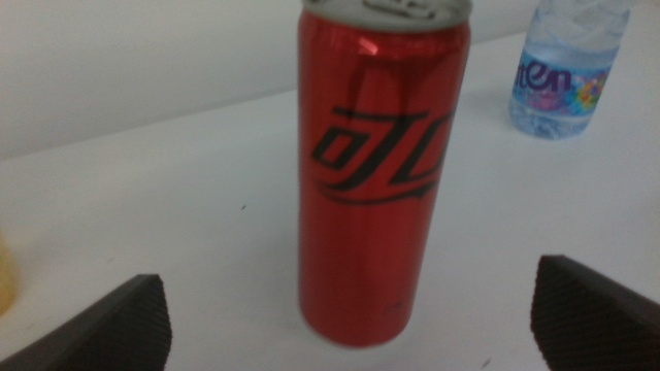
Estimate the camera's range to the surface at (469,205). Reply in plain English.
From the look of it, the surface at (469,205) is 31.3 cm from the camera.
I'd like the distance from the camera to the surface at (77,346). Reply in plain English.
Along the camera's viewing axis, the surface at (77,346) is 8.3 cm out.
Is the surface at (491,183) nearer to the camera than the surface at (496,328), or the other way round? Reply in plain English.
Checking the surface at (496,328) against the surface at (491,183), the one with less depth is the surface at (496,328).
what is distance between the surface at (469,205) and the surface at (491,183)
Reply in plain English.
The vector from the surface at (469,205) to the surface at (491,183) has a length of 3.2 cm.
